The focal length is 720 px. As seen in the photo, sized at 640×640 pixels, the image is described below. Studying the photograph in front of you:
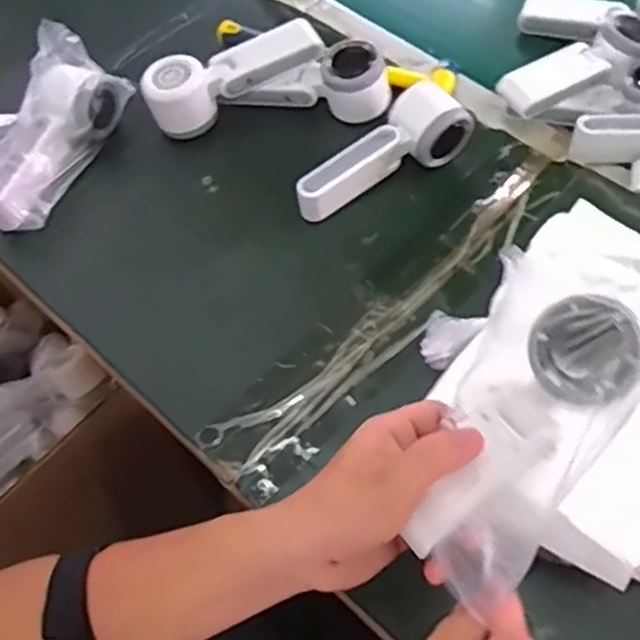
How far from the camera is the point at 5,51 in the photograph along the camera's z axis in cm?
77.5

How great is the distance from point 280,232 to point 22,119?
0.811 feet

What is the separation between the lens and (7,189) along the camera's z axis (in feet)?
2.005

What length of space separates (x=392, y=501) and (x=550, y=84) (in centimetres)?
44.8

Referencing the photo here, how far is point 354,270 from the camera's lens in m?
0.603

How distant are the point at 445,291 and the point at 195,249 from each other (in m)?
0.252

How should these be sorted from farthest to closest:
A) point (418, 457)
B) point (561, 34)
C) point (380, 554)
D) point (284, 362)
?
1. point (561, 34)
2. point (284, 362)
3. point (380, 554)
4. point (418, 457)

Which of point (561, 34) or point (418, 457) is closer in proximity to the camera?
point (418, 457)

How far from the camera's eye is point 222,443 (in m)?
0.532

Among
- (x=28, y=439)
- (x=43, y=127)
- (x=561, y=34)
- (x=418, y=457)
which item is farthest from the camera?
(x=28, y=439)

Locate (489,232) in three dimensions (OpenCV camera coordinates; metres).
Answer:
(0.145, -0.075, 0.614)

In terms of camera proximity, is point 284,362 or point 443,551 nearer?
point 443,551

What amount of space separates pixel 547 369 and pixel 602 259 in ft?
0.645

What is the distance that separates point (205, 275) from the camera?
0.706 metres

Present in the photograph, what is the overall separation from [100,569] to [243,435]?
0.493 ft

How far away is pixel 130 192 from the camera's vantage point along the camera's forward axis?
683 mm

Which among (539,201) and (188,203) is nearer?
(539,201)

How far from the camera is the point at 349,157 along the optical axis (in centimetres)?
61.6

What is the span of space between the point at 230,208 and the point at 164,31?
0.231 metres

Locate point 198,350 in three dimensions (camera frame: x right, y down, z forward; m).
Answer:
(-0.121, 0.031, 0.725)

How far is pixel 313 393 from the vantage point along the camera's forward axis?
0.547 meters

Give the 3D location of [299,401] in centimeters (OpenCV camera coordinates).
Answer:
(-1.6, 6.2, 54.5)

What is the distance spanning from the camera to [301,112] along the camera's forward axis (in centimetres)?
69.4
